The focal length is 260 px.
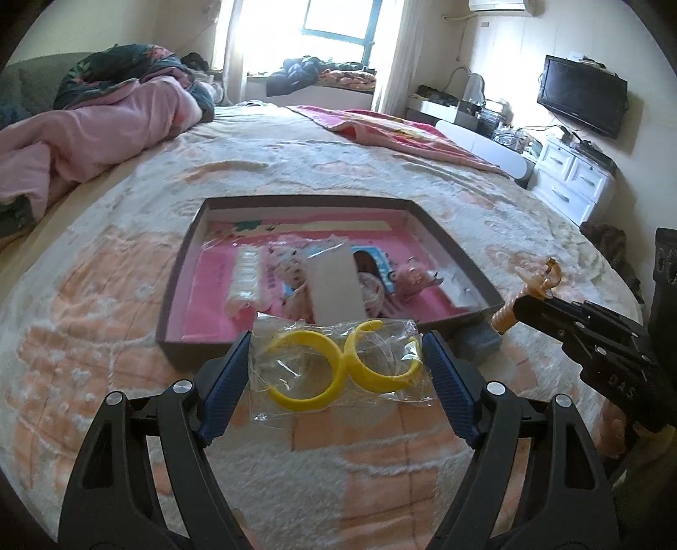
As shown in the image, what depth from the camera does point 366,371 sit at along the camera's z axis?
0.099 metres

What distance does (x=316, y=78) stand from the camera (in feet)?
7.155

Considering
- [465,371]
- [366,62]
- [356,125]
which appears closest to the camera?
[465,371]

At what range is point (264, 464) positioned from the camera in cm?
12.0

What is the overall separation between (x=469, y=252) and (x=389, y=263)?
155 millimetres

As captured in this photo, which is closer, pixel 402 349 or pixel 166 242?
pixel 402 349

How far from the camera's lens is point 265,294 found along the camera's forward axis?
0.194 metres

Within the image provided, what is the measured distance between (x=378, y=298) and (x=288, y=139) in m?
0.666

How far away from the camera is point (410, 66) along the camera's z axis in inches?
84.68

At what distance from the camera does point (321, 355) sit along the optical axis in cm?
10.6

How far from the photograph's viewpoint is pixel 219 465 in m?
0.112

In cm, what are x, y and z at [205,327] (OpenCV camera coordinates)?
(-11.0, 4.8, 19.4)

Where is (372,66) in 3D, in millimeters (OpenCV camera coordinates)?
(431, -2512, 2484)

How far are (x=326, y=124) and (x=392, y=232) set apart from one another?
0.775 metres

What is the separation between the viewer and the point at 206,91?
87.5cm

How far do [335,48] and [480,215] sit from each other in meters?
3.222

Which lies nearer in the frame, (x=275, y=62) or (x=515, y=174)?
(x=515, y=174)

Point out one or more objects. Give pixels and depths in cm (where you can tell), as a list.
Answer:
- dark box (186,339)
- clear plastic bag (339,368)
- bed (127,212): 30.6 cm
